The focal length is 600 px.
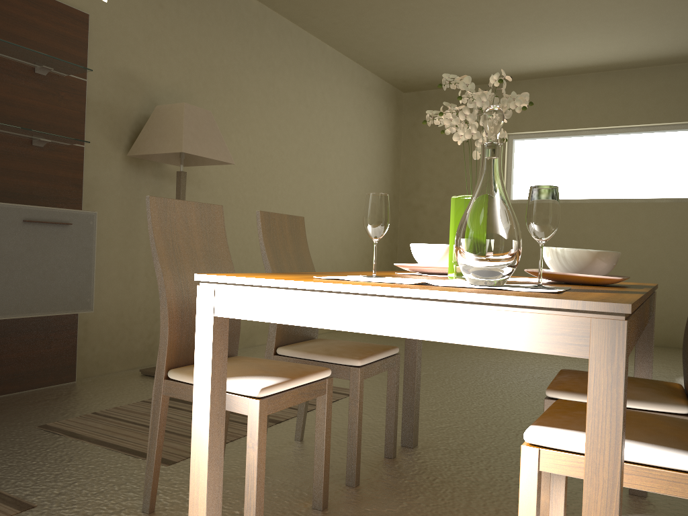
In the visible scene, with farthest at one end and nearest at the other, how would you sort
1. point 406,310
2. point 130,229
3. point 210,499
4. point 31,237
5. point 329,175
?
point 329,175 → point 130,229 → point 31,237 → point 210,499 → point 406,310

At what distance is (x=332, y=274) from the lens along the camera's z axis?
1.86 meters

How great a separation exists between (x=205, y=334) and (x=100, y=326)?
8.75ft

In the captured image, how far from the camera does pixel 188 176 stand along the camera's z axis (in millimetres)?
4485

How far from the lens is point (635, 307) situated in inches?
44.4

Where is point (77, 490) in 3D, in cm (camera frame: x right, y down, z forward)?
(-92, 80, 206)

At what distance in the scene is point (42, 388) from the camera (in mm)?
3467

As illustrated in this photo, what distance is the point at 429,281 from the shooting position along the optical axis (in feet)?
4.81

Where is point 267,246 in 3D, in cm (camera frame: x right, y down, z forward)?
(-31, -5, 242)

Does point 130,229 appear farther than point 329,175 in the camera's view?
No

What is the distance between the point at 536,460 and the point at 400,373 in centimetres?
302

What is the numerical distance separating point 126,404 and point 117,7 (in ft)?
8.30

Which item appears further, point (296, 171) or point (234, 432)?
point (296, 171)

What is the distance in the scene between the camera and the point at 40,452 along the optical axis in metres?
2.42

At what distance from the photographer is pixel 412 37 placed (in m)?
5.84

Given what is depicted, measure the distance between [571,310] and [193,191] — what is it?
151 inches

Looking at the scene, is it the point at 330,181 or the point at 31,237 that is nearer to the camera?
the point at 31,237

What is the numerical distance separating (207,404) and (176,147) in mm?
2546

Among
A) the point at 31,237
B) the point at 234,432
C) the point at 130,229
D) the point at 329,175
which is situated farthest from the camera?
the point at 329,175

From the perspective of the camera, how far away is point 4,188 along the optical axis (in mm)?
3231

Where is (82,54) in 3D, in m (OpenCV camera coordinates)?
(-1.59, -1.23, 3.62)

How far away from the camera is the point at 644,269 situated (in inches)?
252

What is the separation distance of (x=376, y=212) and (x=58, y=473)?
1.59 metres
